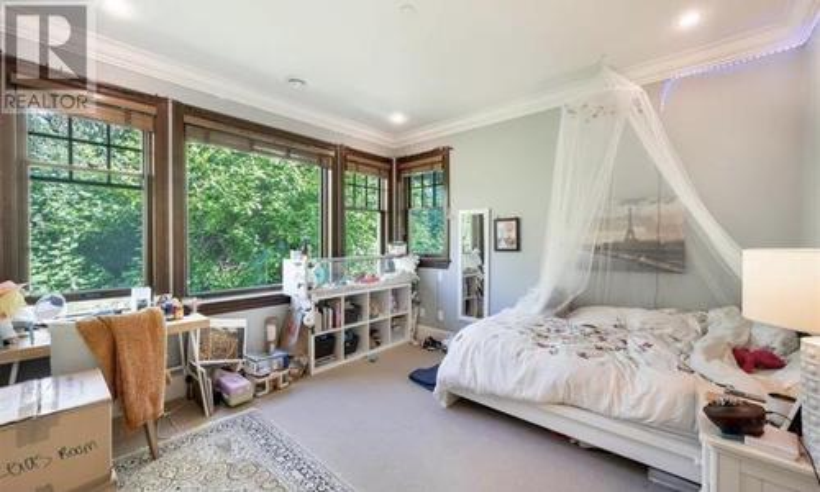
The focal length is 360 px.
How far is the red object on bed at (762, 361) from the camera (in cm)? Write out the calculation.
Endpoints: (734, 358), (785, 363)
True size ~ 30.2 cm
Apparent size = sqrt((785 - 734)**2 + (363 - 358)**2) = 51 px
Distance from the camera = focal length * true size / apparent size = 360 * 30.2 / 51 = 213.2 cm
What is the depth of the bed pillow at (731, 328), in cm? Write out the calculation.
Endpoints: (706, 326), (751, 326)
True size ~ 30.2 cm
Apparent size = 751 - 706 = 45 px
Distance from the camera = focal length * true size / apparent size = 360 * 30.2 / 45 = 241.6 cm
